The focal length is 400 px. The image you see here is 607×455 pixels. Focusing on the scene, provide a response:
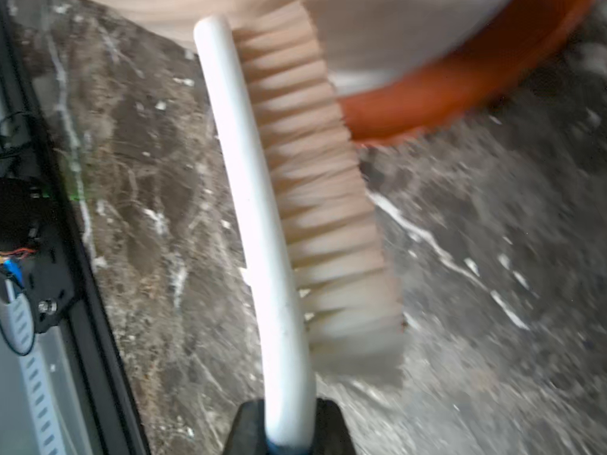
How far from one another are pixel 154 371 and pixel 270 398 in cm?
24.4

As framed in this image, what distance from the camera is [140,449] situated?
0.296m

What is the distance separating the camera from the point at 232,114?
0.284 ft

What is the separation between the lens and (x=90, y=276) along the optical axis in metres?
0.333

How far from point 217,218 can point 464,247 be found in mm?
151

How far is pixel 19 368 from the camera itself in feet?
1.239

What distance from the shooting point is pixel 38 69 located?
1.277 feet

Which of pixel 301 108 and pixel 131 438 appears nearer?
pixel 301 108

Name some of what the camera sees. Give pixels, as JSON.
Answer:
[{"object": "scrub brush", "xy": [326, 190]}]

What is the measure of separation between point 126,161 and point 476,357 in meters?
0.273

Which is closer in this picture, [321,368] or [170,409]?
[321,368]

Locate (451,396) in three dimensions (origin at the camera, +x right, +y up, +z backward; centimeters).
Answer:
(6.6, -7.0, -19.3)

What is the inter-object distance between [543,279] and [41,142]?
42.3 centimetres

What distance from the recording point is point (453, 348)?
0.632 ft

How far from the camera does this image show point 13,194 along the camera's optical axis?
0.337 m

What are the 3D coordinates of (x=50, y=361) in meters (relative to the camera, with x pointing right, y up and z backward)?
(-0.221, -0.108, -0.350)

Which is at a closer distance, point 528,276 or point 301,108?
point 301,108

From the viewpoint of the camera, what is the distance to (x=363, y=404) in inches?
8.40
